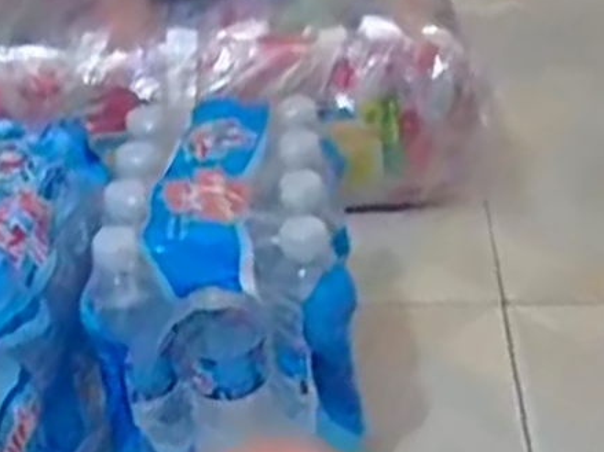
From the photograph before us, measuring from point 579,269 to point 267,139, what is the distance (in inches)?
17.50

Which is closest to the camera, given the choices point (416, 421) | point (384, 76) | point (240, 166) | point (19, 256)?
point (19, 256)

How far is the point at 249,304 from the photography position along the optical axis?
67.9 cm

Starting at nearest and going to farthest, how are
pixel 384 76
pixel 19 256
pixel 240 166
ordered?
pixel 19 256 → pixel 240 166 → pixel 384 76

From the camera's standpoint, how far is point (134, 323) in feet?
2.26

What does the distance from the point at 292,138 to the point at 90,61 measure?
13.13 inches

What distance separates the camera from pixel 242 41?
1.03 metres

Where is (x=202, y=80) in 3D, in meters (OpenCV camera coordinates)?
(-0.101, -0.148, 1.045)

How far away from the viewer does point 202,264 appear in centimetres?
67.3

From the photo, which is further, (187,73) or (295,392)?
(187,73)

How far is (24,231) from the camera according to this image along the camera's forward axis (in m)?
0.70

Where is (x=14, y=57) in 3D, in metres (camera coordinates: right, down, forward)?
(-0.287, -0.169, 1.022)

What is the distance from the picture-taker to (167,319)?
688 millimetres

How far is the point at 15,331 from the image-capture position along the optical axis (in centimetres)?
62.9

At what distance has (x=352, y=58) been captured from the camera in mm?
987

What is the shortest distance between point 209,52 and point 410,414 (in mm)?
414

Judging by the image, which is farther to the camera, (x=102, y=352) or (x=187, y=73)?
(x=187, y=73)

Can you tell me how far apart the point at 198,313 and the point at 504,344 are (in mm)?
354

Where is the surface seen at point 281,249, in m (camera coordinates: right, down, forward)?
(-0.014, 0.015, 0.670)

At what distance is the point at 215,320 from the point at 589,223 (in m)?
0.49

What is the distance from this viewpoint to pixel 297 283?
26.67 inches

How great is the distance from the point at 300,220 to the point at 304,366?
0.10 m
